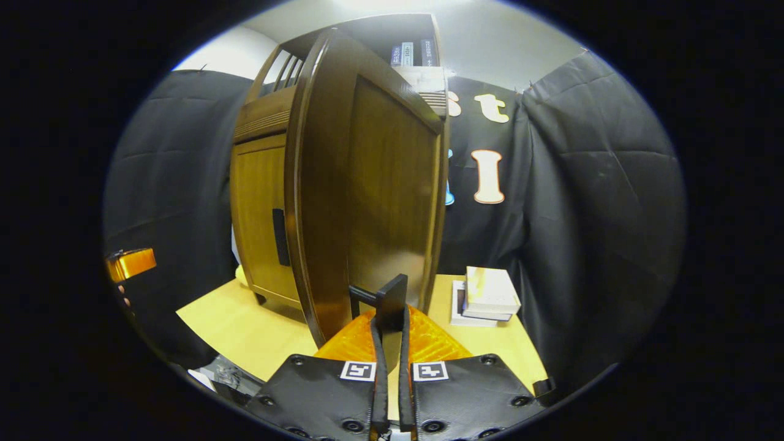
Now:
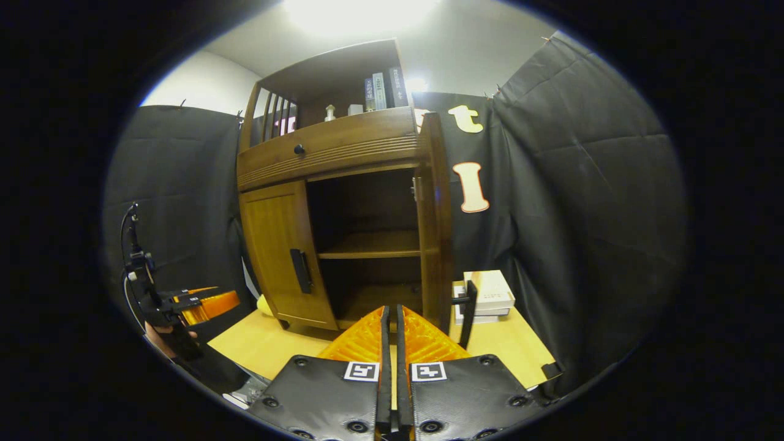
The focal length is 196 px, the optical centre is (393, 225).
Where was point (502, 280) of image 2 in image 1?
[508, 282]
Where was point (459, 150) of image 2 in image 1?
[480, 136]
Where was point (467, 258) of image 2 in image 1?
[470, 252]
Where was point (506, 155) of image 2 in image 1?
[529, 151]
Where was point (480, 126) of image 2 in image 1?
[506, 117]
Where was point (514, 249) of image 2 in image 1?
[521, 250]
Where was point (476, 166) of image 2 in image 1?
[497, 156]
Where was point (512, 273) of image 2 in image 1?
[514, 275]
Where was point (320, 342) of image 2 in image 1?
[294, 324]
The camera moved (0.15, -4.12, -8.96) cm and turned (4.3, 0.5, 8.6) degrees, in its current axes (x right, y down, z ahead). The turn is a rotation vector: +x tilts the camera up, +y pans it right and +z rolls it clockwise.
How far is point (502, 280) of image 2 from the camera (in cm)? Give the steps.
In image 1: (508, 282)
Lens distortion: too large to triangulate
Depth ≈ 66.8 cm
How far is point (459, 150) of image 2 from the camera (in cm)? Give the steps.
In image 1: (480, 136)
Lens distortion: too large to triangulate
Depth ≈ 101.6 cm
